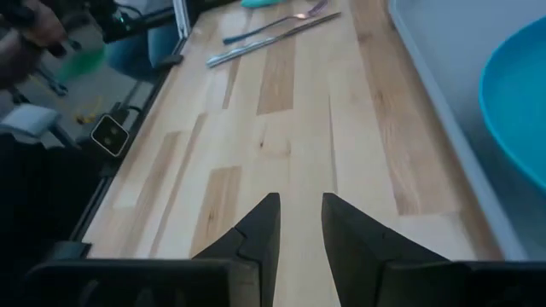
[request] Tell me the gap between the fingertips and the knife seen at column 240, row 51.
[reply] 389 mm
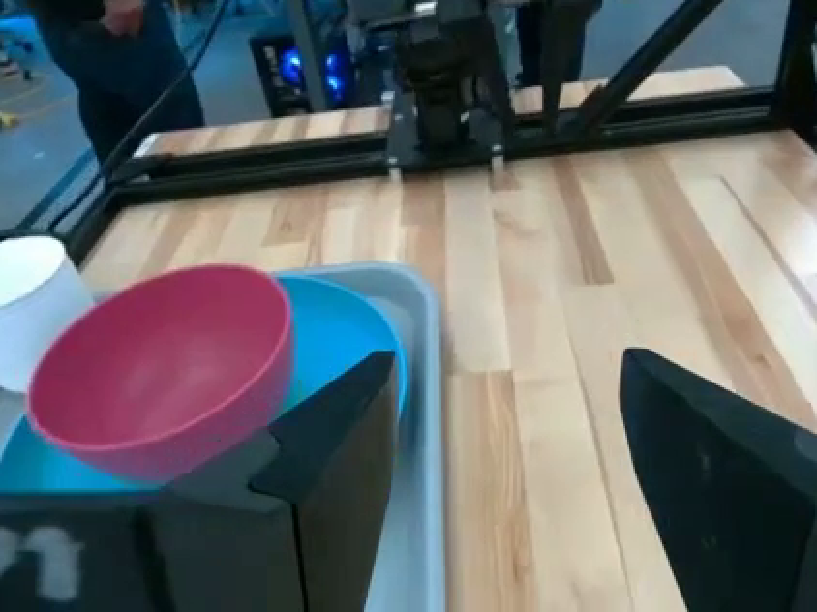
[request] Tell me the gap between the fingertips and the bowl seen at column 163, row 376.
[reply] 369 mm
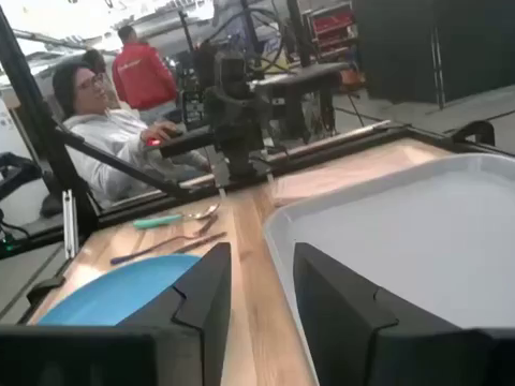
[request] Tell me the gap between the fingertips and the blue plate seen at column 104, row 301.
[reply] 434 mm
